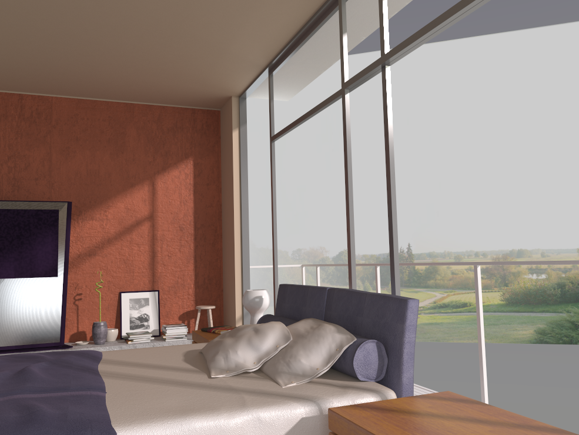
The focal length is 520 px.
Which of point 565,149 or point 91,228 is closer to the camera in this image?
point 91,228

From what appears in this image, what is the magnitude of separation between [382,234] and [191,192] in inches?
659

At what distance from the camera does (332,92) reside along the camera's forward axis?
23673 millimetres

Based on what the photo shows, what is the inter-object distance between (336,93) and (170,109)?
325cm

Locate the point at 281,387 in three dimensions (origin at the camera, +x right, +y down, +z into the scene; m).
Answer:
(-0.03, 0.74, 2.29)

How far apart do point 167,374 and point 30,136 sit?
4.49m

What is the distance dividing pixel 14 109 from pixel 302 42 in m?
3.55

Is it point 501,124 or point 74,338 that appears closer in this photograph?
point 74,338

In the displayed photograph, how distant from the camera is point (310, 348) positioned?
98.8 inches

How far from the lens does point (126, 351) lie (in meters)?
3.39

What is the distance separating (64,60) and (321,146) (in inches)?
746

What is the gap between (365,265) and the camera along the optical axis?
16.6ft

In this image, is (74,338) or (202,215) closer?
(74,338)

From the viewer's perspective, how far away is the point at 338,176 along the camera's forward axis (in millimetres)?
23312

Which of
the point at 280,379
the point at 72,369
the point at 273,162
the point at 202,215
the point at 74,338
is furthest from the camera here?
the point at 202,215

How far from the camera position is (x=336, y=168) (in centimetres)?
2337

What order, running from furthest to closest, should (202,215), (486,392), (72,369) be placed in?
(202,215) → (486,392) → (72,369)

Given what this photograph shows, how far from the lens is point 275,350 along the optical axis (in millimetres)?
2638

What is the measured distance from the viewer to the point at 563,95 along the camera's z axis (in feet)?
67.9

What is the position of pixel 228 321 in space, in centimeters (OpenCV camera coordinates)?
(-76, 128, 646)

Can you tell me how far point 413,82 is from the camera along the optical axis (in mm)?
22590

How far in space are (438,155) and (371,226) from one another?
4148mm

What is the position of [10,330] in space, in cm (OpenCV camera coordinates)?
(-287, 116, 537)
